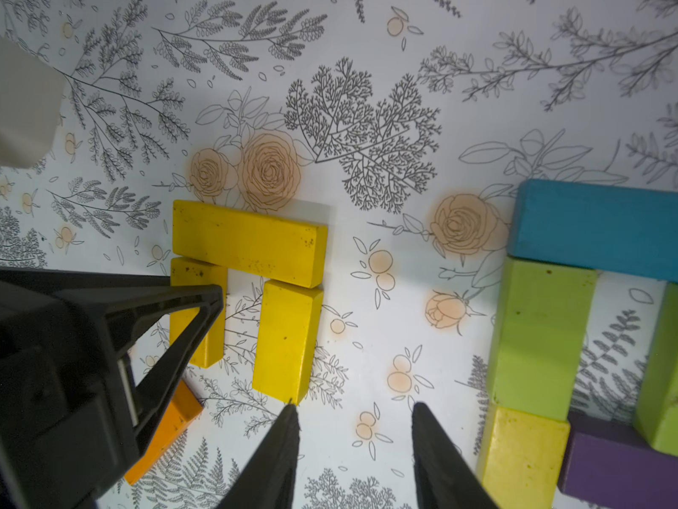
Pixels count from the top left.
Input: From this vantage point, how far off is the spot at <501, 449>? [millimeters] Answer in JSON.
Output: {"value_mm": 123}
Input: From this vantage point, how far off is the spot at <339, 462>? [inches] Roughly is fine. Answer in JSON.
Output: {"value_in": 7}
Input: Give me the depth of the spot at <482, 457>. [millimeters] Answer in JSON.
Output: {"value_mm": 133}
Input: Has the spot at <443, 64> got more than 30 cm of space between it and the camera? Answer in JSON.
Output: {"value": false}
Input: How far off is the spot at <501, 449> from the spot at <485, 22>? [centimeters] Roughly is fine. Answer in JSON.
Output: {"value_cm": 17}
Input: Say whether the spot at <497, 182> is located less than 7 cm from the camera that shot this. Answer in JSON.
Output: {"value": false}
